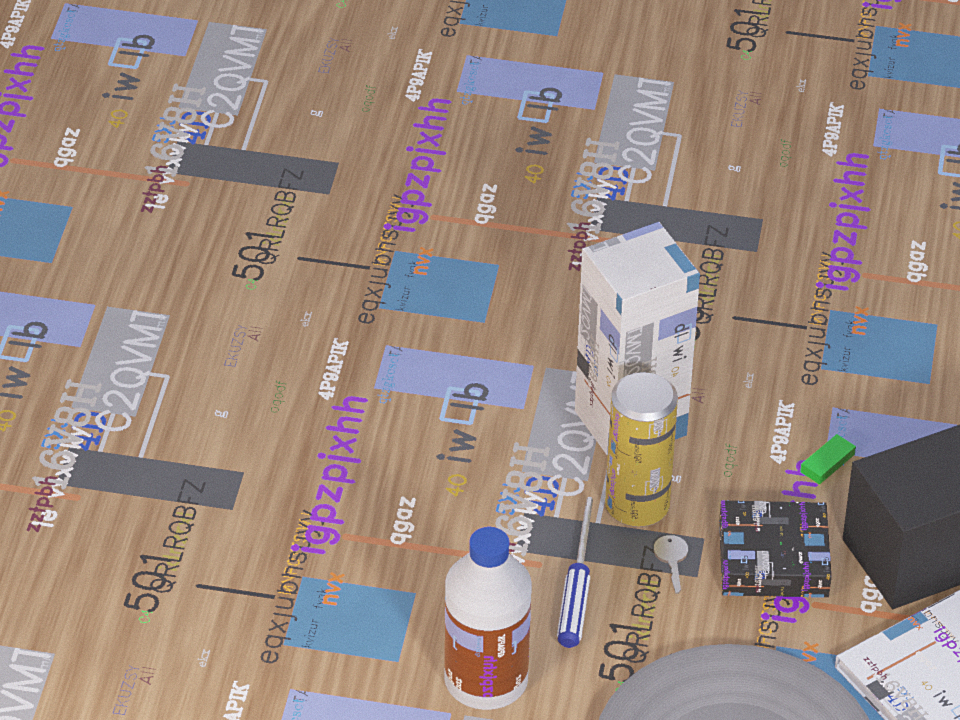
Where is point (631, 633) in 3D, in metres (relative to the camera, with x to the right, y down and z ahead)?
(0.120, 0.217, 2.886)

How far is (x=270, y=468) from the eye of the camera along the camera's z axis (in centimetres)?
300.4

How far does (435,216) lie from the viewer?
3217 millimetres

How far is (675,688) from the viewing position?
9.296ft

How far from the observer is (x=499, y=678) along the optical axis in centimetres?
280.5

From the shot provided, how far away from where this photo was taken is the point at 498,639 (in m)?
2.771

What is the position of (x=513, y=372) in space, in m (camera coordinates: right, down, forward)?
(0.028, 0.011, 3.085)

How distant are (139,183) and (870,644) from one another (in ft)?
2.670

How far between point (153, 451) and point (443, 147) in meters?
0.445

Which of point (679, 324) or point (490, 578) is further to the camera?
point (679, 324)

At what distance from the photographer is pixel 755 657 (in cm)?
284.9

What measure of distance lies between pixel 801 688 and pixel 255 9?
94.2 centimetres

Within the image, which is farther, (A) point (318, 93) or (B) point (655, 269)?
(A) point (318, 93)

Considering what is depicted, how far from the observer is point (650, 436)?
9.457ft

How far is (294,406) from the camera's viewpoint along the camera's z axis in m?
3.054

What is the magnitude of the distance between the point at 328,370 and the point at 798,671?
50.6cm

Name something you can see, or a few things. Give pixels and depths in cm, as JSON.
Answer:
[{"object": "can", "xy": [641, 449], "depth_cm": 289.3}, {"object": "block", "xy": [828, 459], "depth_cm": 300.6}]
